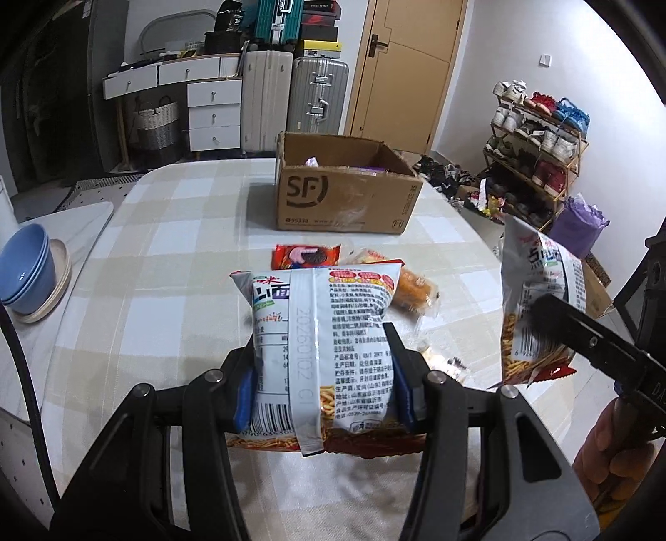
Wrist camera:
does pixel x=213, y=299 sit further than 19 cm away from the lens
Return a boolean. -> True
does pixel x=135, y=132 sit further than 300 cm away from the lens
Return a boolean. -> False
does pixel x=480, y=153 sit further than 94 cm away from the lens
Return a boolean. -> True
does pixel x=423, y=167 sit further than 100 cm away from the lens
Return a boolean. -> True
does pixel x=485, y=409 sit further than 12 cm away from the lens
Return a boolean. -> False
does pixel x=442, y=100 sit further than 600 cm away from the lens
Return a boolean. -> False
